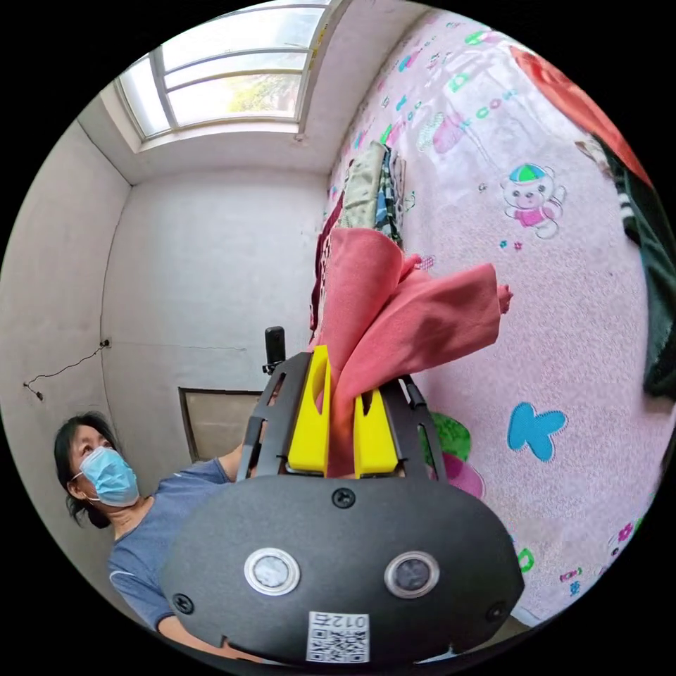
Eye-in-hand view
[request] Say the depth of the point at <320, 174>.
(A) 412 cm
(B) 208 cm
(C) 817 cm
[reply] (B) 208 cm
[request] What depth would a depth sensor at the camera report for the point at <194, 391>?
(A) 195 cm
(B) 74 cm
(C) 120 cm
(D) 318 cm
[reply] (A) 195 cm
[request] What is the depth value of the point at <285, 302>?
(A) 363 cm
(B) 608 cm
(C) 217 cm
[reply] (C) 217 cm
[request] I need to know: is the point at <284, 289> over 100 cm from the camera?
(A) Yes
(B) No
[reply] (A) Yes
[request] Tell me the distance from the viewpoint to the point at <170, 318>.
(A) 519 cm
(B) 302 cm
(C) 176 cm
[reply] (C) 176 cm
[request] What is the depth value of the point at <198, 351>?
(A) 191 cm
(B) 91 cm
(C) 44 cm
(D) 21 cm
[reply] (A) 191 cm
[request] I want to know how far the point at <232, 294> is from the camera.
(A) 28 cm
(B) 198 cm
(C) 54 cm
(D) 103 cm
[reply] (B) 198 cm
